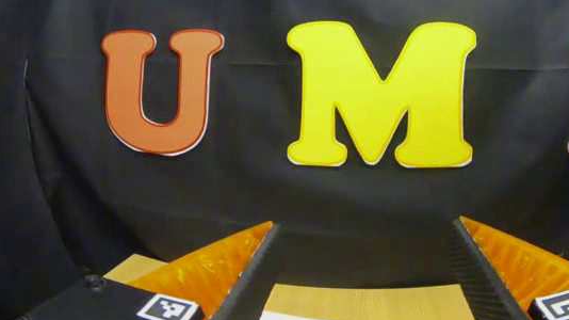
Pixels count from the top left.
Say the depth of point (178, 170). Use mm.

About 668 millimeters.

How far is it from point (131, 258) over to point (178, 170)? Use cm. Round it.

About 33 centimeters.

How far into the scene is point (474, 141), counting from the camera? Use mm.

About 531 millimeters.

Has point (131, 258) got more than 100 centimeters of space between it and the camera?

No.

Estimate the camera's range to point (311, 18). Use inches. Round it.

About 21 inches.

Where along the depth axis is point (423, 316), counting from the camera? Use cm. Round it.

About 58 centimeters.

